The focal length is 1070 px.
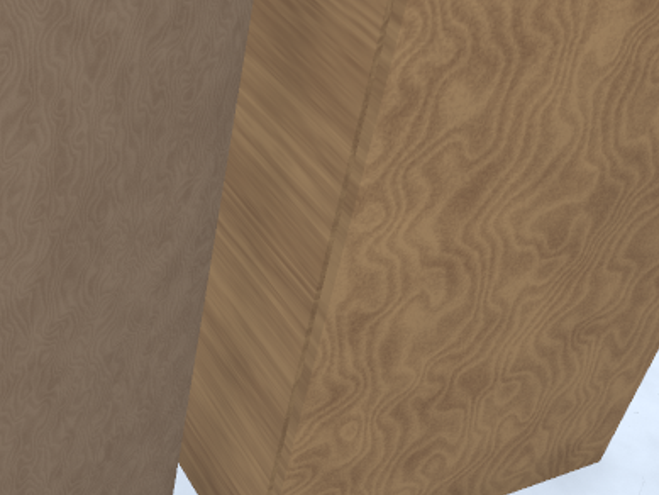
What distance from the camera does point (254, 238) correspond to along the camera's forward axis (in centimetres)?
60.7

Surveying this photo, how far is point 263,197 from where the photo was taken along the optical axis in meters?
0.59

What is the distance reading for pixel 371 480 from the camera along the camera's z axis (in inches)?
27.07

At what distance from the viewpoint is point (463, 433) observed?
2.339ft

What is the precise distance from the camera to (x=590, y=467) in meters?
0.85

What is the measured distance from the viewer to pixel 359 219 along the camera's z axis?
1.740 ft

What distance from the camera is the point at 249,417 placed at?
651 millimetres

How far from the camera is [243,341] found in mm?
641
